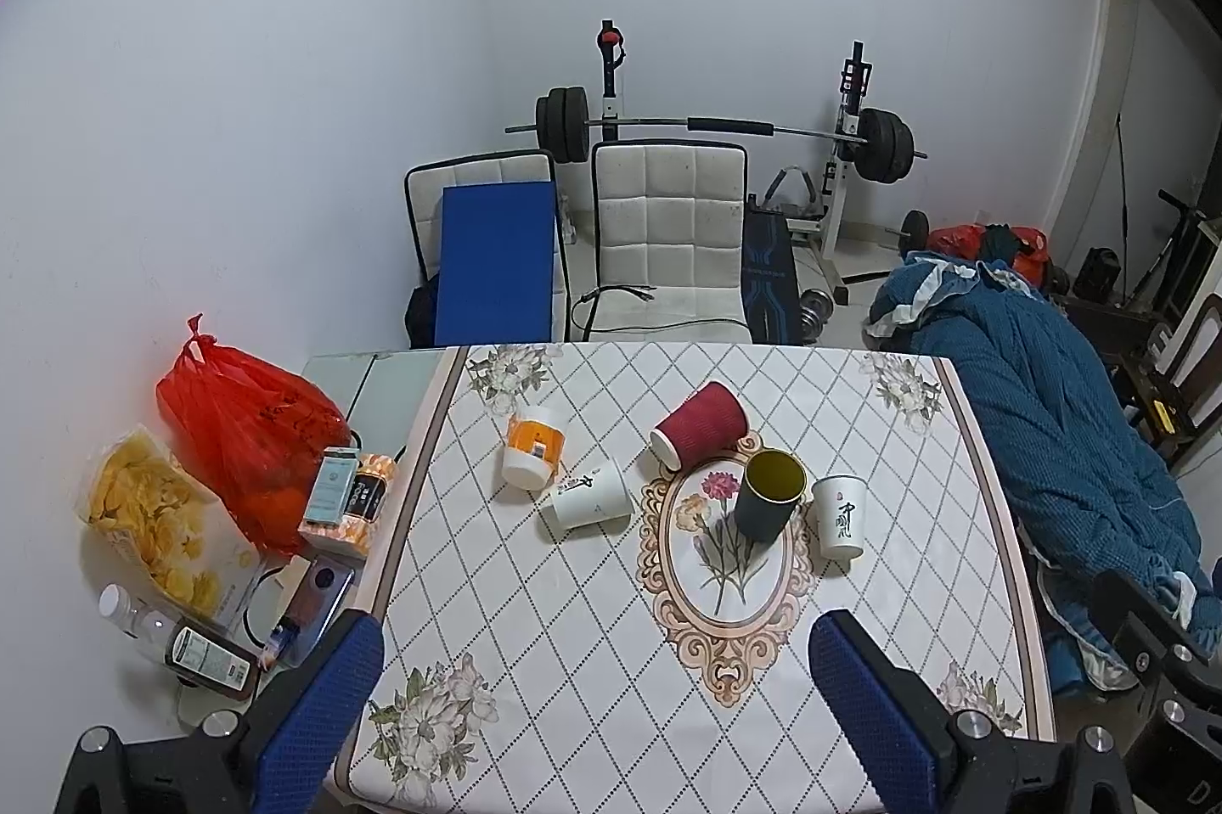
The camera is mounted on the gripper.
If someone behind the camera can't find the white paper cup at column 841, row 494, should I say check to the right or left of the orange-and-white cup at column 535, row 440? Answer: right
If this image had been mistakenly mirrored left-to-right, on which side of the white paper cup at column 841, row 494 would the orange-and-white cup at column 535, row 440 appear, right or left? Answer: right
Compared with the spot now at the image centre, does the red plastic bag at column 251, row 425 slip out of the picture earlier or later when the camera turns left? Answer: later
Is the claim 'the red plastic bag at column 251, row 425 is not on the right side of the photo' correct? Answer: yes
